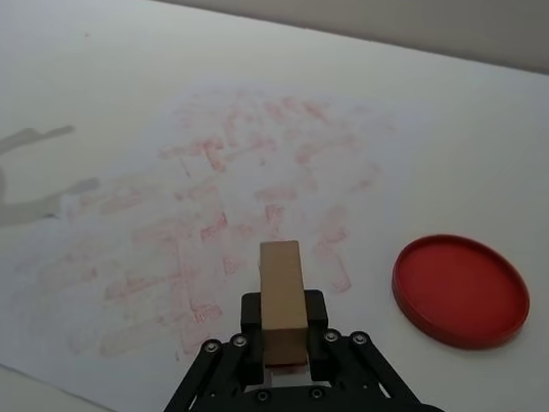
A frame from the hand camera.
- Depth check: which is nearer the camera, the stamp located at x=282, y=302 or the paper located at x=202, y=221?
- The stamp
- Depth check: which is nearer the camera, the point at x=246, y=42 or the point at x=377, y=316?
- The point at x=377, y=316
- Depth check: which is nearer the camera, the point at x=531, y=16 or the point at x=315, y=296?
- The point at x=315, y=296
